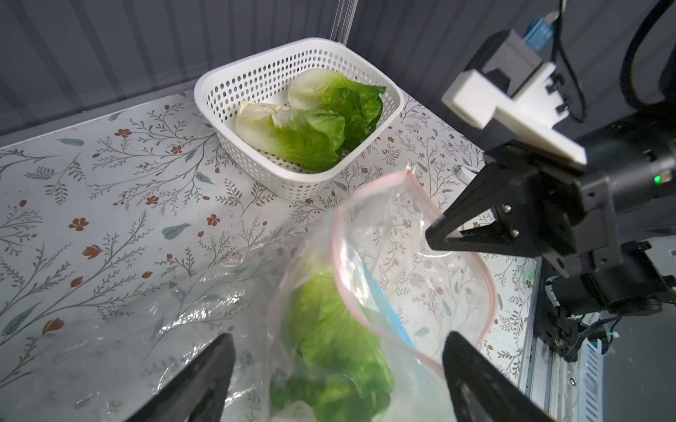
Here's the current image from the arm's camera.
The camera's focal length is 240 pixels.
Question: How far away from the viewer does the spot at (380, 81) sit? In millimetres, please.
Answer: The camera is 495 millimetres from the spot at (380, 81).

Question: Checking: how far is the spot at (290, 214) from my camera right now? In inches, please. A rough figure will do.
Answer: Looks like 15 inches.

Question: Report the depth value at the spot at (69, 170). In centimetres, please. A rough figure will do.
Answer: The spot at (69, 170) sits about 31 centimetres away.

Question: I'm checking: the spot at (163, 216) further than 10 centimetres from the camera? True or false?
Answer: true

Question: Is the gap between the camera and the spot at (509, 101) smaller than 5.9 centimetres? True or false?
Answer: false

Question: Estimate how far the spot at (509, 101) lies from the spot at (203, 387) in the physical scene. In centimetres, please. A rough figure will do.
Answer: 19 centimetres or so.

